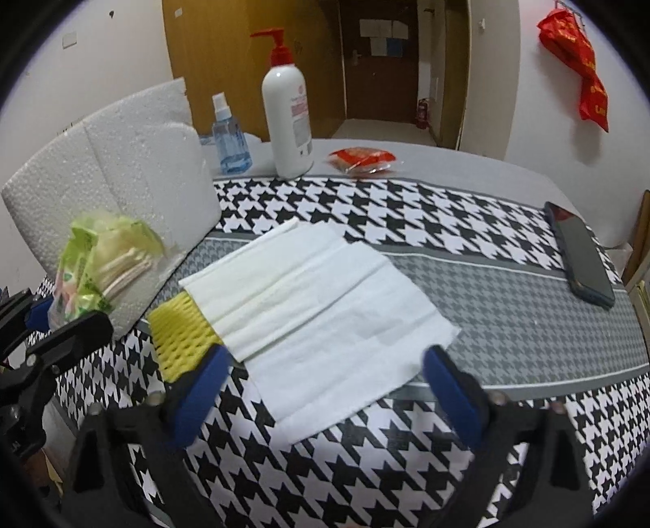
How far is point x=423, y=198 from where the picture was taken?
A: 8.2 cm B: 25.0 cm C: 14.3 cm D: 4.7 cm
B
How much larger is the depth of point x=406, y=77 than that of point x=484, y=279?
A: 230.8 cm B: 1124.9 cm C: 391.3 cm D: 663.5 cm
A
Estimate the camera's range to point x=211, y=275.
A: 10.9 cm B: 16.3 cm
B
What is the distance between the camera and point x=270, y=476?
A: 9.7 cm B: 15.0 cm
A
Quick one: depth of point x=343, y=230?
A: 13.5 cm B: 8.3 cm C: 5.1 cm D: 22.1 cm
D
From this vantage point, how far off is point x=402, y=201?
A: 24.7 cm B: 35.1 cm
A
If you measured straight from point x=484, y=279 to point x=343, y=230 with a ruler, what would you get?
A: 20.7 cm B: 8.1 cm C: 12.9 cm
C
